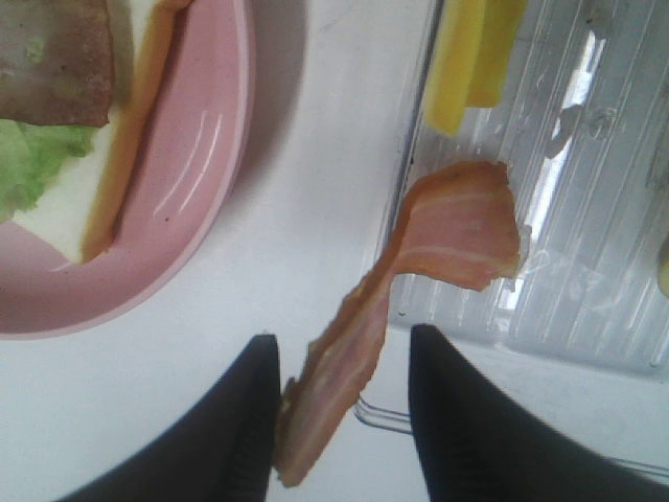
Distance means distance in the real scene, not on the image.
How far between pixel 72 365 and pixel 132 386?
0.092 ft

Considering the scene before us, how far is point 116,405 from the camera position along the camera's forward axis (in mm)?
241

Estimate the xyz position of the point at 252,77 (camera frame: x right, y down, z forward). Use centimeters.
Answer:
(-2.5, -4.7, 15.9)

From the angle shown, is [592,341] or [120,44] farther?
[592,341]

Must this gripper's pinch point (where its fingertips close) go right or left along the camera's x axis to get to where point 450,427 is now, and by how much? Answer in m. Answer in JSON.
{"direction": "right", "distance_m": 0.019}

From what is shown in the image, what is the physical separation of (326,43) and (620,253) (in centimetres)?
12.8

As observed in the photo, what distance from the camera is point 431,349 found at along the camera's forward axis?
0.105 meters

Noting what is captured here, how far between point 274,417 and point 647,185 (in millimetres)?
150

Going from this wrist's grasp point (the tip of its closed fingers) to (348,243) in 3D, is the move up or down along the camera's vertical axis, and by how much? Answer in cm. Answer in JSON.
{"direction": "up", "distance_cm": 2.7}

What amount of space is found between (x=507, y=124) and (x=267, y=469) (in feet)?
0.438

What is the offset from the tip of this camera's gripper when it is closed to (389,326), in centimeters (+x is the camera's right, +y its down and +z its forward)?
(2.2, 0.7, 9.0)

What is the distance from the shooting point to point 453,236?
0.185 m

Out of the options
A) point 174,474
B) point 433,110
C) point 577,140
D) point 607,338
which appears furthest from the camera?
point 607,338

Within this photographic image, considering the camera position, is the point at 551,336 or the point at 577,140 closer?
the point at 577,140

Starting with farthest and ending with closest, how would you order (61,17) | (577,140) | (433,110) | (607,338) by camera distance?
(607,338)
(577,140)
(61,17)
(433,110)

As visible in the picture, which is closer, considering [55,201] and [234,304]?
[55,201]

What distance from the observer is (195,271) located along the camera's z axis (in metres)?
0.213

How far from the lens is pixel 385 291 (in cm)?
12.7

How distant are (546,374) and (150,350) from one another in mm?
166

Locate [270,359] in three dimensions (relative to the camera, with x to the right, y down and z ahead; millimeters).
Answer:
(-13, 26, 106)

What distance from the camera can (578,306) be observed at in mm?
199

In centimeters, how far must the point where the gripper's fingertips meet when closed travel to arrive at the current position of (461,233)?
8.4

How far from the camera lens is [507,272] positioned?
0.627 feet

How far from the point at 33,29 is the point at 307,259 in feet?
0.382

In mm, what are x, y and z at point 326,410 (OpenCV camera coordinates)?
(-2, 39, 115)

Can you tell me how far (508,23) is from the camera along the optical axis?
0.162 metres

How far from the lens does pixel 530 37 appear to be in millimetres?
169
